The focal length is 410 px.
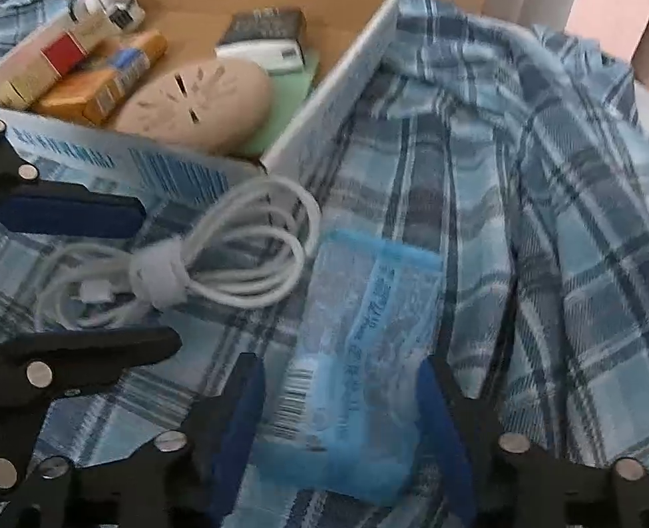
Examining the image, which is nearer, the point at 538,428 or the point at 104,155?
the point at 538,428

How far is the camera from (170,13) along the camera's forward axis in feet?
0.927

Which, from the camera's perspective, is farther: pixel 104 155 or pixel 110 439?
pixel 104 155

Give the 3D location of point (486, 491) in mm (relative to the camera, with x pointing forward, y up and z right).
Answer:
(65, -43, 30)

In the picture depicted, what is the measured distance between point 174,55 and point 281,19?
0.083 metres

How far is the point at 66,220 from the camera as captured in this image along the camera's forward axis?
123mm

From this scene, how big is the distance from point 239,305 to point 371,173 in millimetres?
88

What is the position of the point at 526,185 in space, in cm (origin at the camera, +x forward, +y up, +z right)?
(17.0, 3.6, 9.3)

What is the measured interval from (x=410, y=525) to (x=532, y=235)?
0.380ft

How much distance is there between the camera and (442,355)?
0.134m

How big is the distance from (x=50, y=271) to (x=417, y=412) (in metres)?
0.162

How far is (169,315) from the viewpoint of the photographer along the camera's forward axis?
0.145m

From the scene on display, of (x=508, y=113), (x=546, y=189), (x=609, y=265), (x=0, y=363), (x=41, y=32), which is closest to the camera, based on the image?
(x=0, y=363)

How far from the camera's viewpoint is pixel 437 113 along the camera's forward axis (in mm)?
200

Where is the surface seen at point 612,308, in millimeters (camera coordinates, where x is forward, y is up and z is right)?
(115, -16, 99)

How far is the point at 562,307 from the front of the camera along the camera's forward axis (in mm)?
128

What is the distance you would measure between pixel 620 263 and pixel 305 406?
11.7cm

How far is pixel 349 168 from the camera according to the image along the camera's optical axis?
18.6 cm

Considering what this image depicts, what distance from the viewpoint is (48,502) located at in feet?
0.172

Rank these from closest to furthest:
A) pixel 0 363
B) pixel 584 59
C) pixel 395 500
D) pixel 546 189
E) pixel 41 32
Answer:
pixel 0 363, pixel 395 500, pixel 546 189, pixel 41 32, pixel 584 59

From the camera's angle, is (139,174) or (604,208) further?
(139,174)

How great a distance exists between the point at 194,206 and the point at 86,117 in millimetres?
104

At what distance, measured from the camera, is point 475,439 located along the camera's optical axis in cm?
7.8
